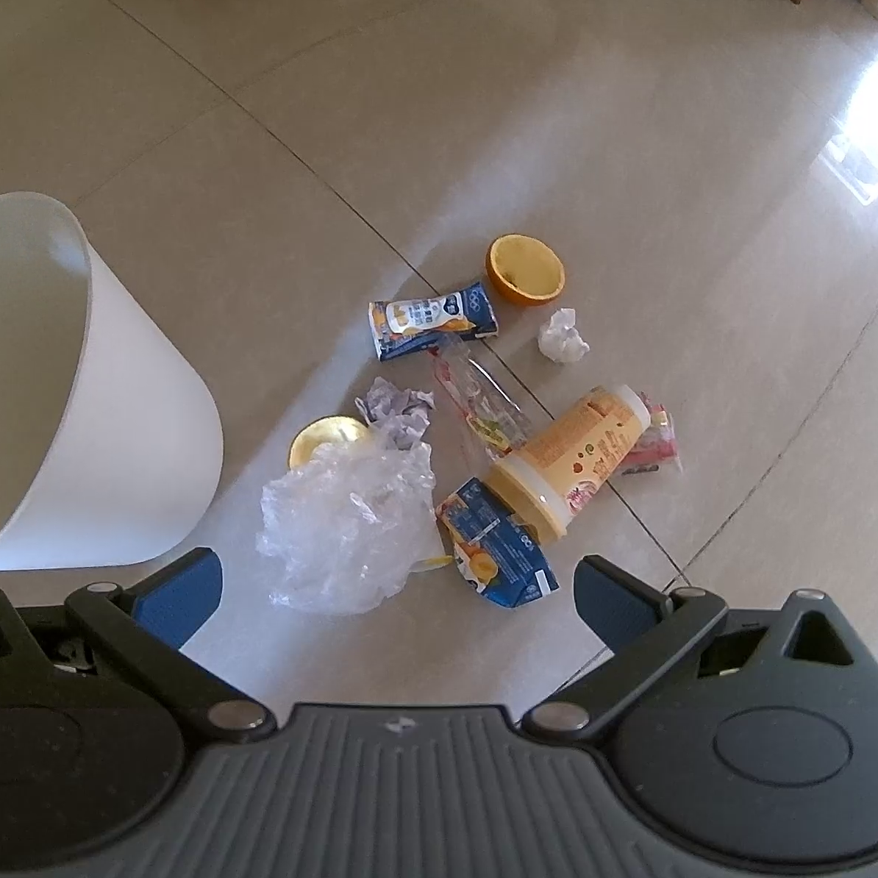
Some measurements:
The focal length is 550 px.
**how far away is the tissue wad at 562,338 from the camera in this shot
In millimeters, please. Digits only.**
471

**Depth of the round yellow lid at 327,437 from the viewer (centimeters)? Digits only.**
45

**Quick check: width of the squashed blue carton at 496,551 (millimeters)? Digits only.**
64

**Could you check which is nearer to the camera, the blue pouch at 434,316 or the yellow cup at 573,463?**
yellow cup

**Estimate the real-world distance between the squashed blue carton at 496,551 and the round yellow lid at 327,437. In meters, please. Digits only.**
0.17

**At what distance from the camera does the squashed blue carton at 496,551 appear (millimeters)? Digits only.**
432

